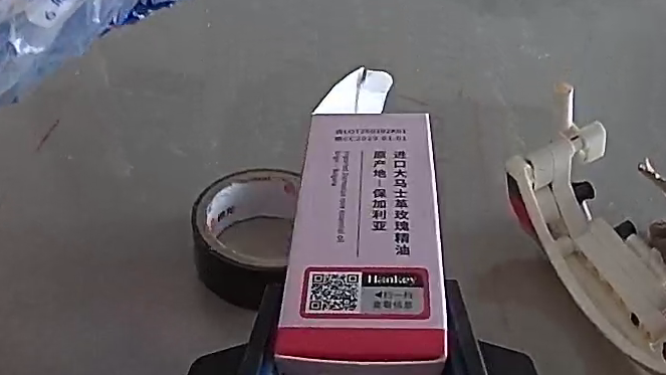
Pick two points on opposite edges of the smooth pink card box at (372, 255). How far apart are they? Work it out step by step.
Actual span ≈ 2.7 cm
Edge pixels: (289, 253), (442, 258)
Span in pixels = √((442 − 289)² + (258 − 253)²) = 153 px
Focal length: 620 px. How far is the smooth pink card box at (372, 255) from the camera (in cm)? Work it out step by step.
Distance from the camera = focal length × actual span / span in pixels = 620 × 2.7 / 153 = 10.9 cm
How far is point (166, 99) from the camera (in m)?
0.257
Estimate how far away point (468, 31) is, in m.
0.361
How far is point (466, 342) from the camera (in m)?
0.098
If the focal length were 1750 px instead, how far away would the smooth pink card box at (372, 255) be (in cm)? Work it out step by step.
Distance from the camera = focal length × actual span / span in pixels = 1750 × 2.7 / 153 = 30.9 cm
